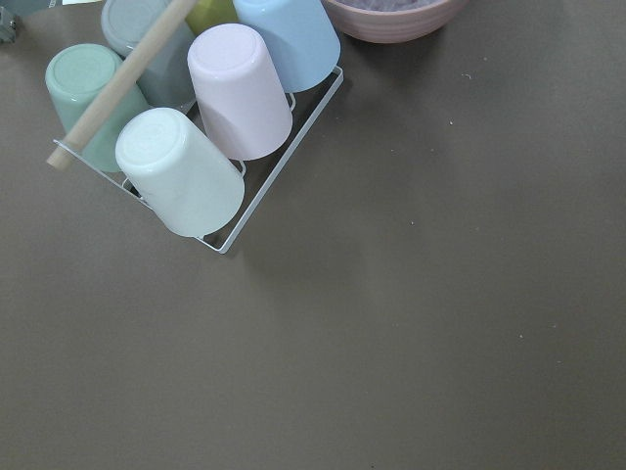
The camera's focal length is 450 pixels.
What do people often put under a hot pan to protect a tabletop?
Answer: A trivet
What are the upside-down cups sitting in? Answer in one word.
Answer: Rack
For this photo, is the point at (596,339) or the point at (547,82) closer to the camera?
Answer: The point at (596,339).
What's the distance to the point at (455,163) from the camera position? No need to be exact. Don't use digits.
Answer: Forty-five centimetres.
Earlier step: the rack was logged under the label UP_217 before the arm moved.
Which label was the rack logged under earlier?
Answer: UP_217
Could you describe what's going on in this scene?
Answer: Several pastel cups sit upside down in a light wire rack with a wooden handle, towards the upper left of a dark brownish-grey surface. Part of a bowl shows at the top edge, and most of the rest of the surface is empty apart from a few specks.
What's the depth to the upturned cups at (240,93)? No need to be exact. Don't use digits.
Answer: Thirty-two centimetres.
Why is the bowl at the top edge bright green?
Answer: It isn't green; the bowl at the top edge is pink.
